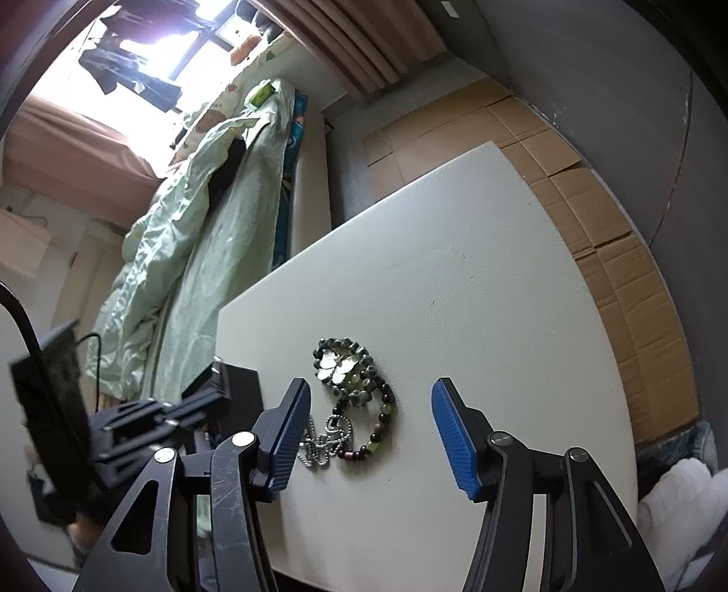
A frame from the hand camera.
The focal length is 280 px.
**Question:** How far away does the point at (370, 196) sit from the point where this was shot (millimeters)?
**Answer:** about 974 mm

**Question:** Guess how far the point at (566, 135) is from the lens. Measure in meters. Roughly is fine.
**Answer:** about 0.55 m

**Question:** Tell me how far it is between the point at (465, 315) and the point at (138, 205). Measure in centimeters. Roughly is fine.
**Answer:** about 238 cm

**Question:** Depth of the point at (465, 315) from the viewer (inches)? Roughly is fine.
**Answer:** about 7 in

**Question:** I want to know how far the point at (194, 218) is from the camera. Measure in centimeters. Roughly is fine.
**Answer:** about 63 cm

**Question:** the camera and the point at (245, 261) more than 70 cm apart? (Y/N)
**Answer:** N

